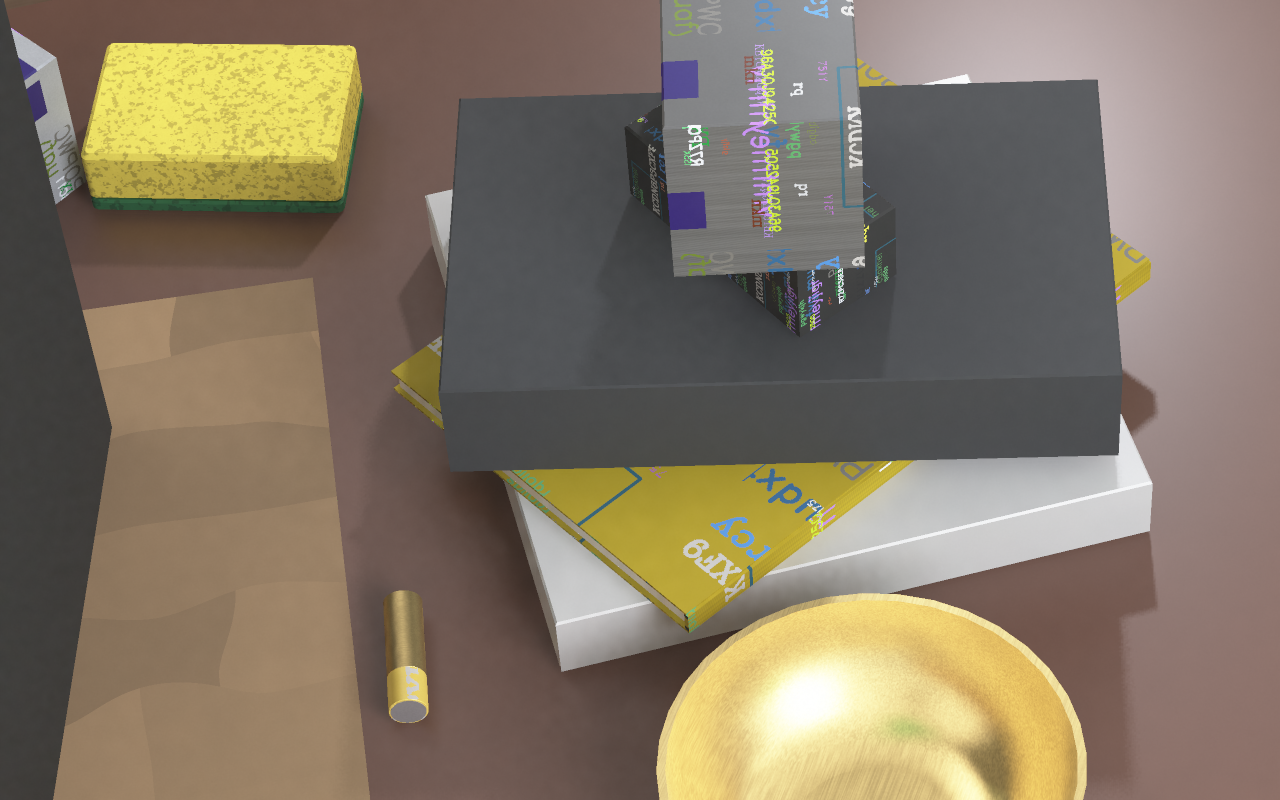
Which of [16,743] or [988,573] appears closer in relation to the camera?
[16,743]

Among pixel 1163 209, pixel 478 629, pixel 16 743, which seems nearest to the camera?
pixel 16 743

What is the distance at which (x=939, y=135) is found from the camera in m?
1.427

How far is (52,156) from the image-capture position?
1533mm

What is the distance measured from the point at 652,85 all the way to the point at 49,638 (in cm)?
37.3

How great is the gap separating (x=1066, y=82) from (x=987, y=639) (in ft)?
0.776

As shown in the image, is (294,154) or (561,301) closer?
(561,301)

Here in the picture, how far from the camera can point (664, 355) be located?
136.4 cm

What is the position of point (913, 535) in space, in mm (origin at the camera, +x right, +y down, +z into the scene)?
(98, 49, 1374)

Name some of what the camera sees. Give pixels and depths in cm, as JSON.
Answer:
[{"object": "sponge", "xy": [224, 127], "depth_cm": 152.9}, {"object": "battery", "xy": [405, 656], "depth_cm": 137.1}]

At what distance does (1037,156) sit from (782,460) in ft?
0.494

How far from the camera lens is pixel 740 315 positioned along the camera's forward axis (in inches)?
54.10

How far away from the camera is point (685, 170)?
1.298 m

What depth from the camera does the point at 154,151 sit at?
1.522 meters

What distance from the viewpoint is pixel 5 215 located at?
1299 millimetres

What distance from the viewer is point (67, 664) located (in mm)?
1383

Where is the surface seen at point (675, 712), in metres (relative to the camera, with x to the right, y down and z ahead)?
(0.012, 0.106, 1.307)

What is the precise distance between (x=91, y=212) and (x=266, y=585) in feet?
0.697
